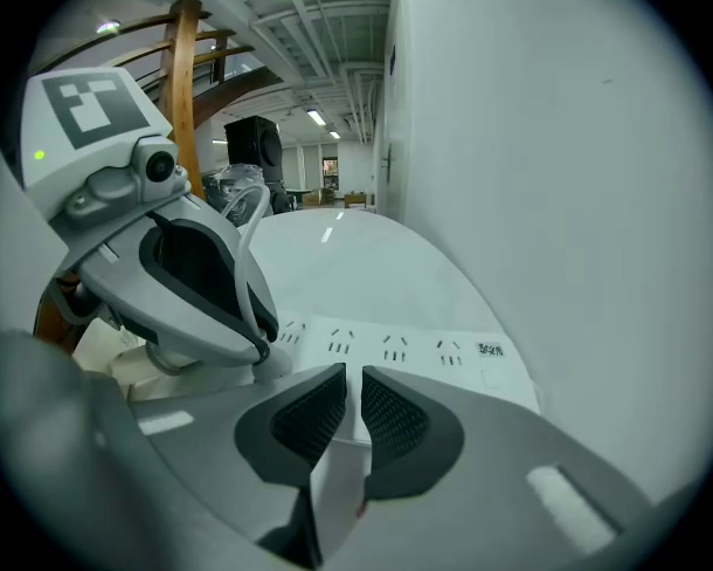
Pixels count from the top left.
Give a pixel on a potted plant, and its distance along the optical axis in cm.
no potted plant in this image
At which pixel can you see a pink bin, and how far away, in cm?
pink bin not visible
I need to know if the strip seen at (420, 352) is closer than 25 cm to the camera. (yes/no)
yes
